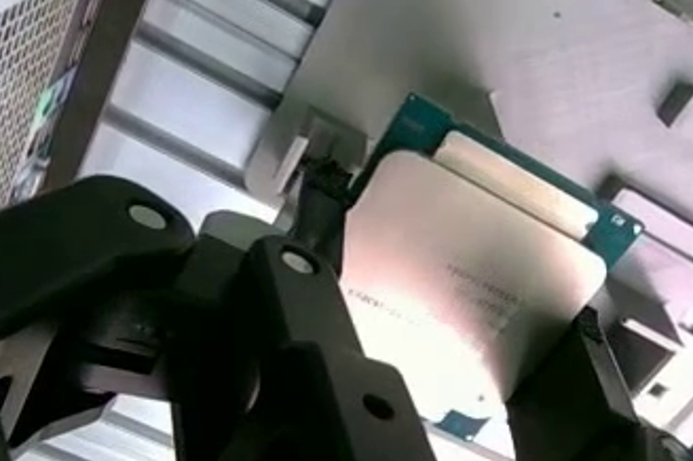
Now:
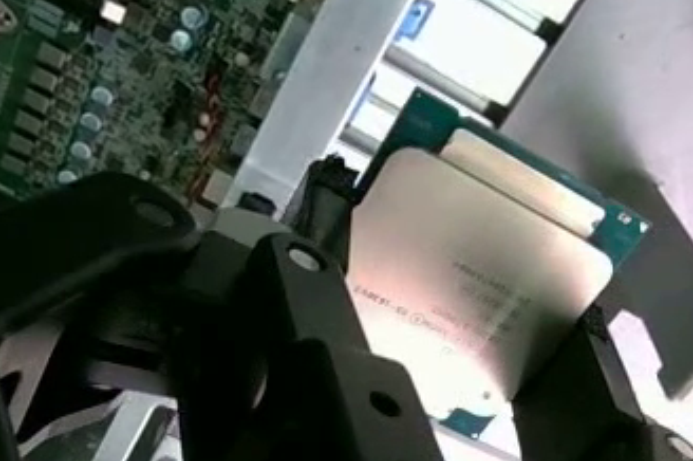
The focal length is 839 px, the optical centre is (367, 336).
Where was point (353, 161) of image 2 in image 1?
[169, 71]
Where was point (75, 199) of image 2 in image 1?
on the gripper
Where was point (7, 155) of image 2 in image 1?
out of view
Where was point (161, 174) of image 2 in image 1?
out of view
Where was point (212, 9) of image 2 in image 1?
out of view
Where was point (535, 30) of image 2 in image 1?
out of view
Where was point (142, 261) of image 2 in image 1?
on the gripper
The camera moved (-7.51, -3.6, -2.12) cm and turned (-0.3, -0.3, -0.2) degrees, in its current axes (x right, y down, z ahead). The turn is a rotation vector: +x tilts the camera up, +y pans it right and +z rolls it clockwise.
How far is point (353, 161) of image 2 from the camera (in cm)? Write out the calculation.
Match in image 1: (169, 71)
Lens distortion: small
Without the rotation = (169, 71) rotated by (0.3, 0.3, 0.2) degrees = (174, 66)
Shift in x = 174 − 353 = -179 px
Pixels from centre = 174 − 367 = -193 px
Depth = (focal length × move right − pixels from centre × move ahead) / shift = (839 × (-7.51) − (-193) × (-2.12)) / (-179) = (-6300.89 − 409.16) / (-179) = -6710.05 / (-179) = 37.5 cm
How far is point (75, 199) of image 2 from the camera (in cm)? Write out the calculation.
Match in image 1: it moves with the camera, so can't triangulate
Estimated depth ≈ 10.4 cm
